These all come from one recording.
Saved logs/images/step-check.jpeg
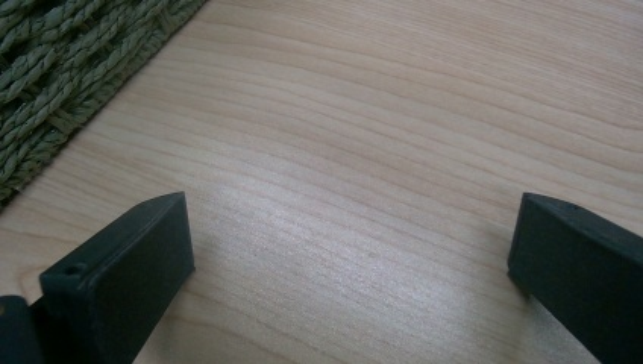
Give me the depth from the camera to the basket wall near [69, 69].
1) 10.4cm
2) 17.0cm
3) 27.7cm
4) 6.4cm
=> 1
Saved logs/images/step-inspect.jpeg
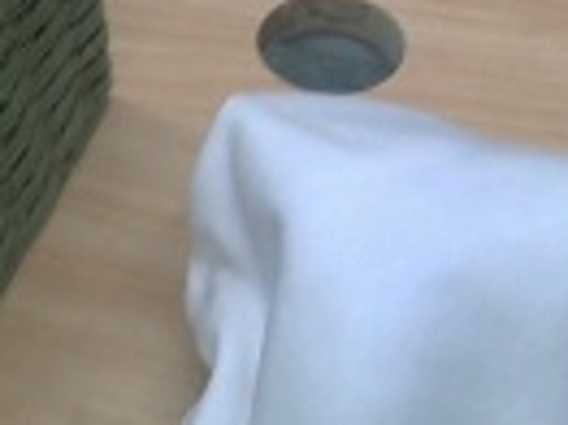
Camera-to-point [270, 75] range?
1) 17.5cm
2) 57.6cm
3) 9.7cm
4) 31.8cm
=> 4
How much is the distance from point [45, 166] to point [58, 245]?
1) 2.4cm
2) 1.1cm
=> 1
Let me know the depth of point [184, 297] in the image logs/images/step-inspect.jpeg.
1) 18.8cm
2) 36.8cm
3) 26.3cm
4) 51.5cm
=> 3
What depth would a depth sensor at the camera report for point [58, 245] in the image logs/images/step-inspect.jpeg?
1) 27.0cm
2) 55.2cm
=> 1
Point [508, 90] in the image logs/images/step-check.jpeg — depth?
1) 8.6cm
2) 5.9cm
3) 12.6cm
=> 3
